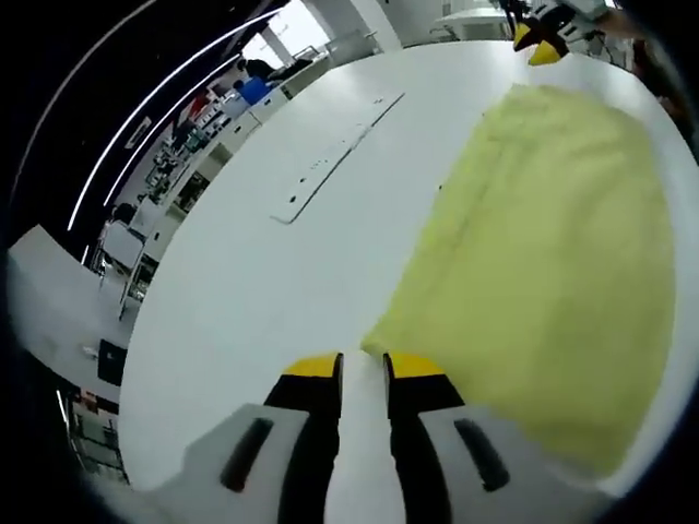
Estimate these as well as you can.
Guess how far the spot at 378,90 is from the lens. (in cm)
Roughly 36.6 cm.

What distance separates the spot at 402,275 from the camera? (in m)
Roughly 0.157 m.

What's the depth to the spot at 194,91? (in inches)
Roughly 142.3 in.

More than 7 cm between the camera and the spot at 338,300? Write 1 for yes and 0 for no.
1

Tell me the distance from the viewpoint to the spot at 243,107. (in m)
Roughly 1.892 m.

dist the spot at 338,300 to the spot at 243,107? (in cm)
Roughly 270.1 cm.

